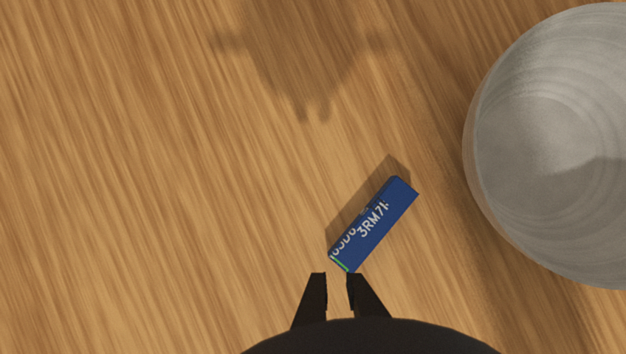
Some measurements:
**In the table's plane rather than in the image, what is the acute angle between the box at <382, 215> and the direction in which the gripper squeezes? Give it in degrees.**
About 50°

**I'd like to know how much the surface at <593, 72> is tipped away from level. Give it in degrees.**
About 55°

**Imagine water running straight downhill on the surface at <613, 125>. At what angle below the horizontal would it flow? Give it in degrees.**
About 49°

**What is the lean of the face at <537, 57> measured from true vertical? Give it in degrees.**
About 33°

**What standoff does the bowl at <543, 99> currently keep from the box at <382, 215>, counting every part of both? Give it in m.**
About 0.029 m

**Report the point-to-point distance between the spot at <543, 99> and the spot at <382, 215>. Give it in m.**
About 0.146 m

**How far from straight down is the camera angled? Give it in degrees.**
About 2°

